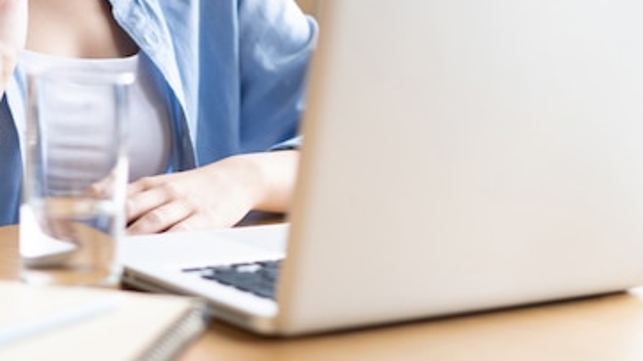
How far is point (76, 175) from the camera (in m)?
0.938
